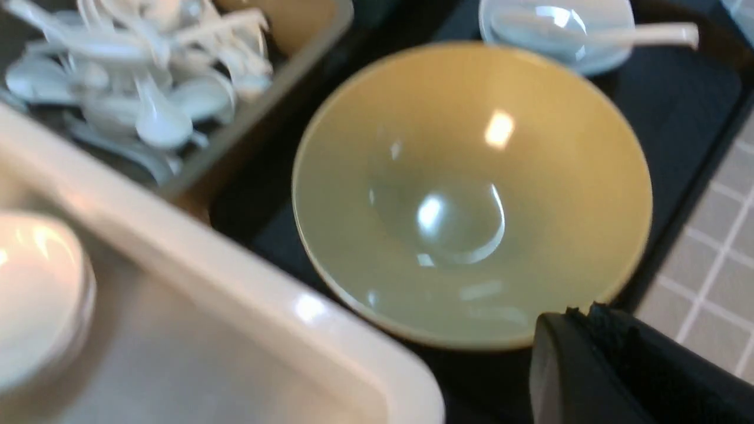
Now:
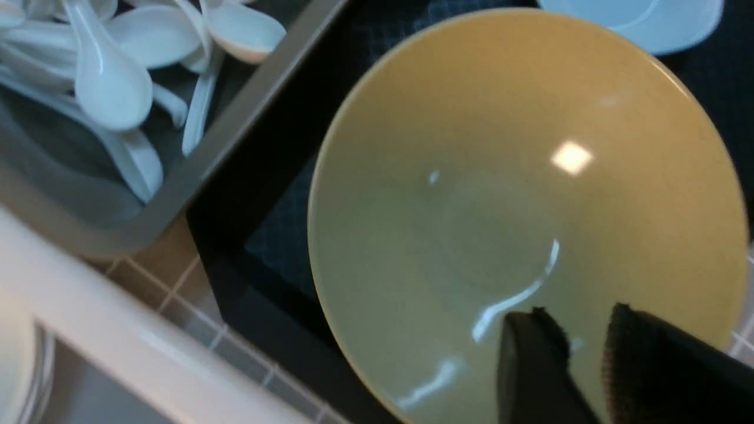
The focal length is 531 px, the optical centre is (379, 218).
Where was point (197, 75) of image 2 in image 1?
[224, 125]
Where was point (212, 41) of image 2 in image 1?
[237, 99]
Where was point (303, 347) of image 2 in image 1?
hidden
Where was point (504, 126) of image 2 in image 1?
[456, 143]
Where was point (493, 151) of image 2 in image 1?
[451, 165]
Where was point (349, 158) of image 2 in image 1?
[326, 148]
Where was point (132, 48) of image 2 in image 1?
[180, 107]
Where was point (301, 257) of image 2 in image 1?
[297, 253]
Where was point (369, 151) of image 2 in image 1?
[343, 148]
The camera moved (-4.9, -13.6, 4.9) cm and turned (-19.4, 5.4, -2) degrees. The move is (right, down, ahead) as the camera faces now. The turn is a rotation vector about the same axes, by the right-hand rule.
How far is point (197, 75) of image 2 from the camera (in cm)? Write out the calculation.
Match in image 1: (224, 125)
Lens distortion: small
Without the rotation = (224, 125) rotated by (19.4, -5.4, 2) degrees = (150, -96)
Shift in y = -96 - 75 = -171 px
Pixels from centre = -96 - 218 = -314 px
Depth = (focal length × move down - pixels from centre × move ahead) / shift = (531 × (-13.6) - (-314) × 4.9) / (-171) = (-7221.6 - (-1538.6)) / (-171) = -5683 / (-171) = 33.2 cm
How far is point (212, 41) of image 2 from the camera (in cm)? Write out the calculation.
Match in image 1: (237, 99)
Lens distortion: small
Without the rotation = (237, 99) rotated by (19.4, -5.4, 2) degrees = (163, -130)
Shift in y = -130 - 41 = -171 px
Pixels from centre = -130 - 218 = -348 px
Depth = (focal length × move down - pixels from centre × move ahead) / shift = (531 × (-13.6) - (-348) × 4.9) / (-171) = (-7221.6 - (-1705.2)) / (-171) = -5516.4 / (-171) = 32.3 cm
